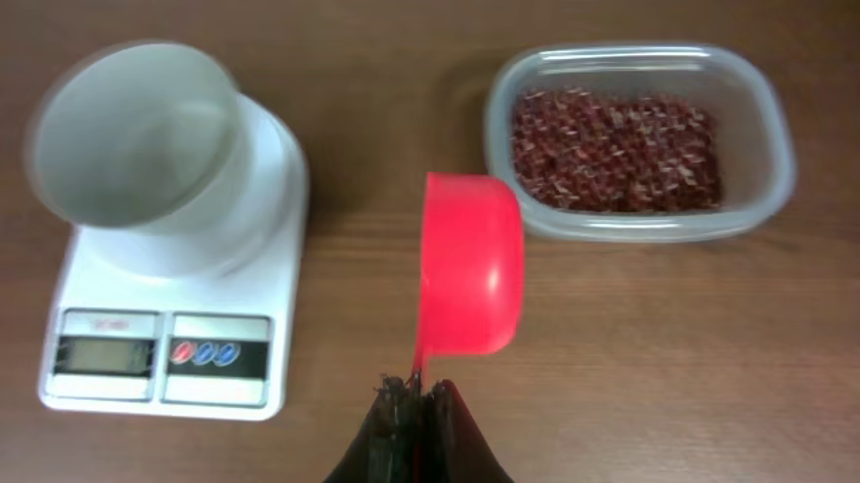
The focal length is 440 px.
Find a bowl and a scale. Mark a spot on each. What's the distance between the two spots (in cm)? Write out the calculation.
Bowl: at (696, 73), depth ≈ 26.6 cm
Scale: at (168, 346), depth ≈ 27.3 cm
Difference in the image plane ≈ 37.1 cm
Depth difference = 27.3 − 26.6 = 0.7 cm
Distance = √(difference in the image plane² + depth difference²) = √(37.1² + 0.7²) = 37.1 cm
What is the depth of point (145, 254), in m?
0.273
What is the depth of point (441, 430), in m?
0.069
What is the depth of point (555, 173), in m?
0.264
